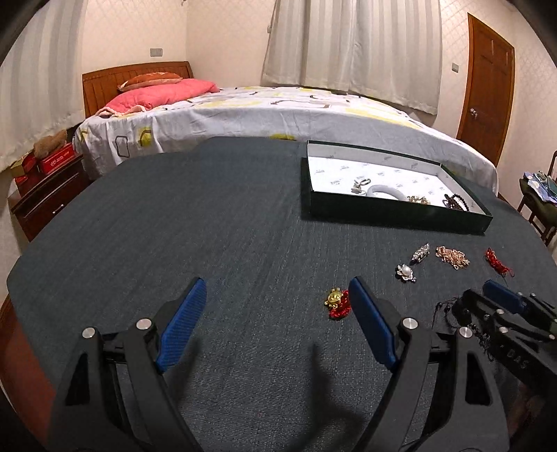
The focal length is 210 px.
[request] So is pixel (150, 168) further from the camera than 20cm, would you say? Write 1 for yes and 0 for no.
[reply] 1
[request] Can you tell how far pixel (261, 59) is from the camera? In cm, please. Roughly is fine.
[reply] 158cm
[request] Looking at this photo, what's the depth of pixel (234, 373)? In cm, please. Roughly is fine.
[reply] 12cm
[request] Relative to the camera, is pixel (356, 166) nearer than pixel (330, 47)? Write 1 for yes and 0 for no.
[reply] 1
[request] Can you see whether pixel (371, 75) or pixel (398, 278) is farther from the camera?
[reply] pixel (371, 75)
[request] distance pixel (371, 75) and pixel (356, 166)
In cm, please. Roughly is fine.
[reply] 170cm
